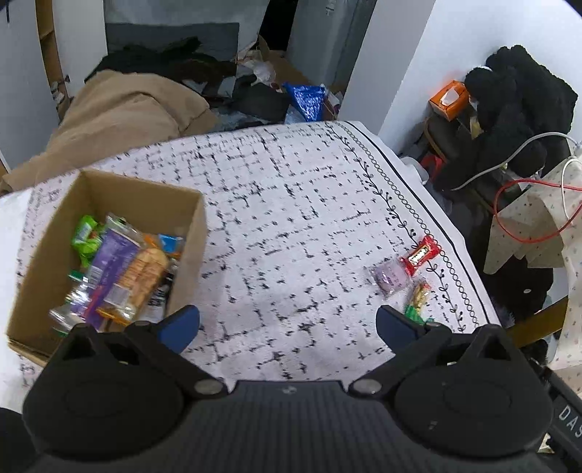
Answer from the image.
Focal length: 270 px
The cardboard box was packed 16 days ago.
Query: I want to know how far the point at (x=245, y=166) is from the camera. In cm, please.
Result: 41.0 centimetres
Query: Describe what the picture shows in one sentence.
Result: A black gripper reaches over a table with a patterned white cloth, where an open cardboard box of wrapped packets sits on the left and a few small wrapped items lie on the right, with clutter behind.
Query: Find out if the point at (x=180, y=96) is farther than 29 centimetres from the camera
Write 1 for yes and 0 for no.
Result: 1
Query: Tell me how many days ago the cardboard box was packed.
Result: The cardboard box was packed 16 days ago.
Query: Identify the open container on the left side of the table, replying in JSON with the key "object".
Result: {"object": "cardboard box"}
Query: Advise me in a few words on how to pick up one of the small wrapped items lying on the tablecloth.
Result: Grip gently to avoid crushing it.
